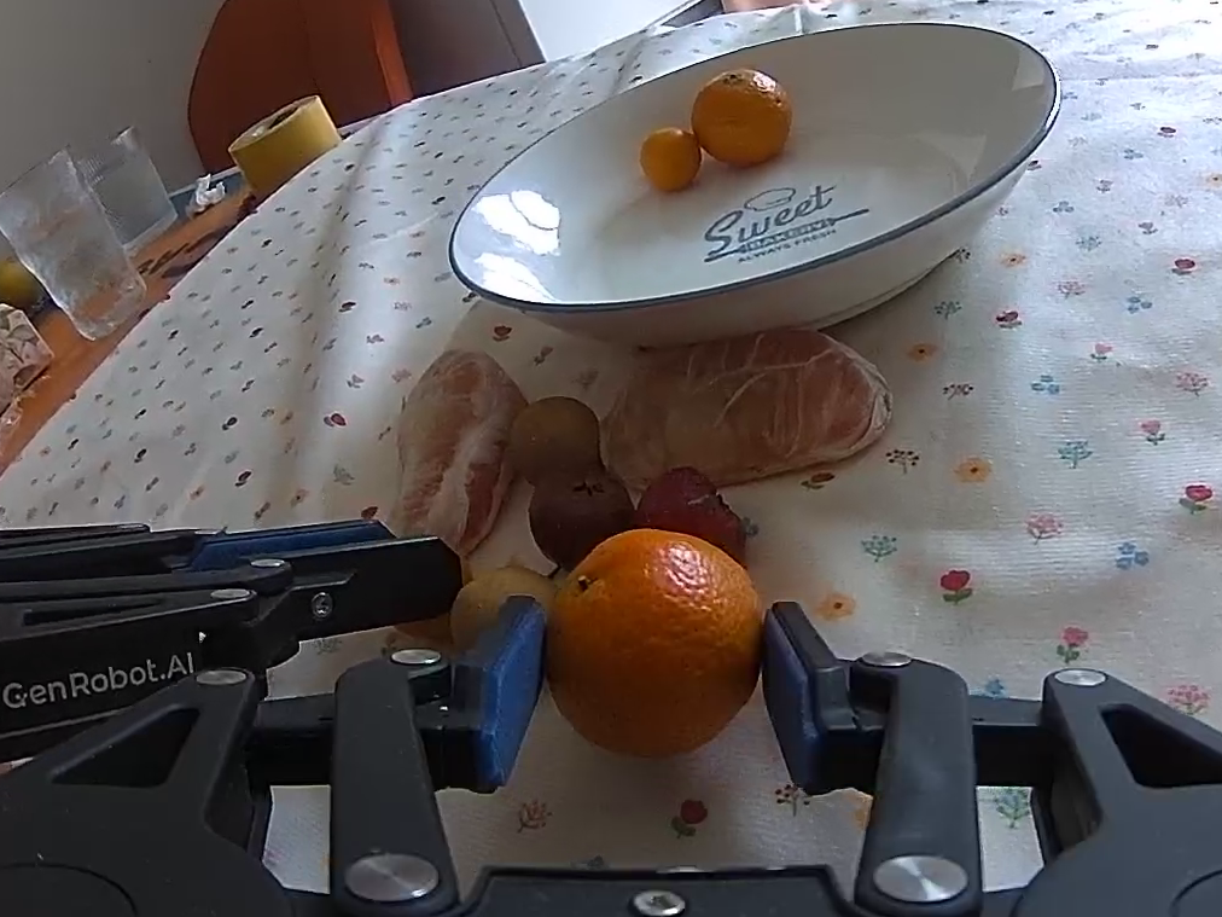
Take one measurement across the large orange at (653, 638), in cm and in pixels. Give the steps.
Real span ≈ 3.6 cm
Opposite edges: (638, 758), (668, 533)
Span in pixels = √((668 - 638)² + (758 - 533)²) = 227 px
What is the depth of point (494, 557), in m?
0.233
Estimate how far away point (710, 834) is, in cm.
15.3
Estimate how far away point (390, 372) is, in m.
0.330
